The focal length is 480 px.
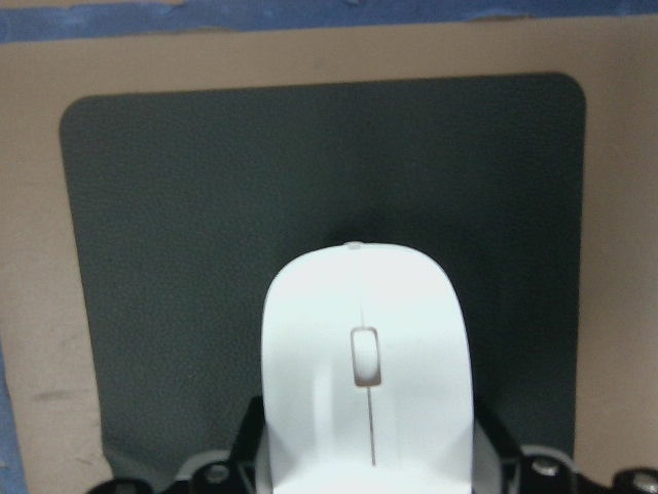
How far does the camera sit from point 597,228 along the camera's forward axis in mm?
155

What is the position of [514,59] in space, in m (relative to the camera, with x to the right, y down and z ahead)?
(0.056, -0.058, 0.146)

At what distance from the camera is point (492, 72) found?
0.480ft

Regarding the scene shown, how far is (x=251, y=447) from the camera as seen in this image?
0.123 metres

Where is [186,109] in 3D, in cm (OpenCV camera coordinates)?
(-4.4, -4.2, 14.6)

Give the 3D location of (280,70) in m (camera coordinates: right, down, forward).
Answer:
(-0.015, -0.054, 0.145)

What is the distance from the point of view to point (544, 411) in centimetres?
16.6

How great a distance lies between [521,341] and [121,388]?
0.447ft

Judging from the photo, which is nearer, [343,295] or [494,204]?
[343,295]

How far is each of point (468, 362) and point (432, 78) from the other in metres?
0.085

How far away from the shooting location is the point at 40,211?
150 mm

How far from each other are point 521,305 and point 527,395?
0.033 meters

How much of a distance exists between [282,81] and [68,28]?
65 millimetres

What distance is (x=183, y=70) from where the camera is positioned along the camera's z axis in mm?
144

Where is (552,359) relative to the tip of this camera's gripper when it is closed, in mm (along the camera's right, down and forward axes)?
(64, -20, 2)

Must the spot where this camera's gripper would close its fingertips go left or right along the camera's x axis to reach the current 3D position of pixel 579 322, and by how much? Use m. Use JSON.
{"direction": "right", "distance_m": 0.072}

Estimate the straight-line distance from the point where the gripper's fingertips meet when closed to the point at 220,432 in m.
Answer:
0.051

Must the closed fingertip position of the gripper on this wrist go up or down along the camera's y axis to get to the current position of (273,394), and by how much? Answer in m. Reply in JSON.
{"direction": "up", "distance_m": 0.018}

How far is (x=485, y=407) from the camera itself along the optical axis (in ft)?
0.468

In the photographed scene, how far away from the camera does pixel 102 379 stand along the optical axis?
0.526 feet

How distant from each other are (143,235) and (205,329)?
37 millimetres

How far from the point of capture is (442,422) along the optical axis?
0.444 feet

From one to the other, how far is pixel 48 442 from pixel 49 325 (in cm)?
4.2

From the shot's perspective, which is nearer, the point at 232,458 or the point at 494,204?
the point at 232,458

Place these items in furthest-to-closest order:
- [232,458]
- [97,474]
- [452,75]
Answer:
[97,474] → [452,75] → [232,458]

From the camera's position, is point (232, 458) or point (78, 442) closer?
point (232, 458)

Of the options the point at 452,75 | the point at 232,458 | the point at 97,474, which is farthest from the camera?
the point at 97,474
